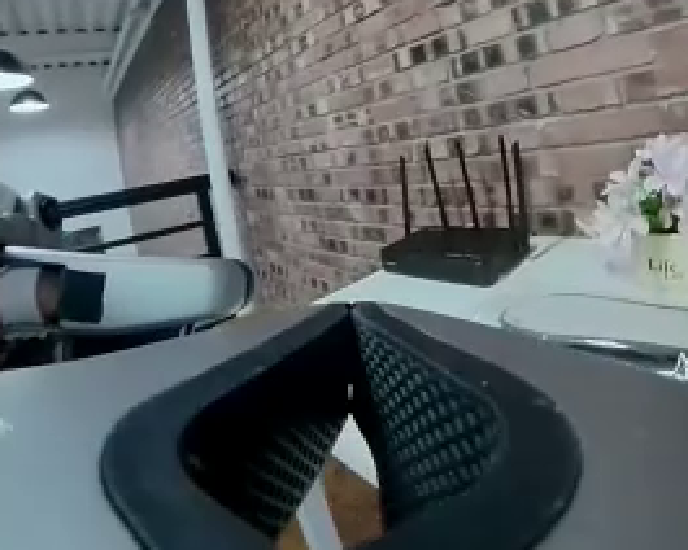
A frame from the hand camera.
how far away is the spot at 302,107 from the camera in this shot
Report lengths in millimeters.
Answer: about 1307 mm
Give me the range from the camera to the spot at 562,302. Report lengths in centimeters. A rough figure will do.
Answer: about 54 cm
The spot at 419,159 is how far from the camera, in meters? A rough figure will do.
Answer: about 0.97 m
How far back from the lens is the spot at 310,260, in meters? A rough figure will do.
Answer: about 1.63 m
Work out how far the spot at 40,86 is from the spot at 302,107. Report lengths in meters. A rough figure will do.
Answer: about 4.20 m
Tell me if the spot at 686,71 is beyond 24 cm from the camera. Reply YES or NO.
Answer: YES
